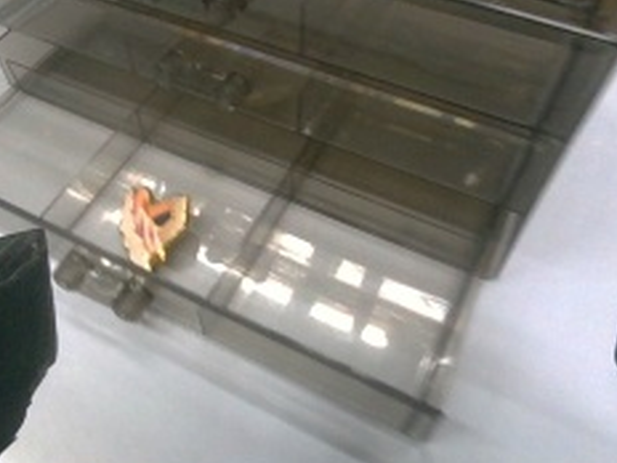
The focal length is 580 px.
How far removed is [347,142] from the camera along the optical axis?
7.75 inches

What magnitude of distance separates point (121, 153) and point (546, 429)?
19.1cm

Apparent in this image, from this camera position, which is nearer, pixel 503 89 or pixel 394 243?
pixel 503 89

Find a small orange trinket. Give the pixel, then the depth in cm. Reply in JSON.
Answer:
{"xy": [152, 224], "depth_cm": 21.2}

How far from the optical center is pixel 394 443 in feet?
0.595

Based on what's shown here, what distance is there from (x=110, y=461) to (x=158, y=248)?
0.072m

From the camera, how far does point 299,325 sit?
0.202 metres

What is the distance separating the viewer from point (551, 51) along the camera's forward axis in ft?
0.465

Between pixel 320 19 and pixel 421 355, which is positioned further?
pixel 421 355

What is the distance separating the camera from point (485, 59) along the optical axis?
152 mm

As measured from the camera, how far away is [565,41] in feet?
0.454

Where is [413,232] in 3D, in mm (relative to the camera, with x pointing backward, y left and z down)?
(-216, -38, 0)

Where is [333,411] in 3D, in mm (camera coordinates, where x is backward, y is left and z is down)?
(-186, -8, 57)

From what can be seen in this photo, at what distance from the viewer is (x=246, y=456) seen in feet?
0.582

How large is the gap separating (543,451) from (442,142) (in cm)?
9.9

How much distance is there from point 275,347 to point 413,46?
9.4cm

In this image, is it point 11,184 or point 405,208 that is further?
point 11,184

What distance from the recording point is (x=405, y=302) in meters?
0.208
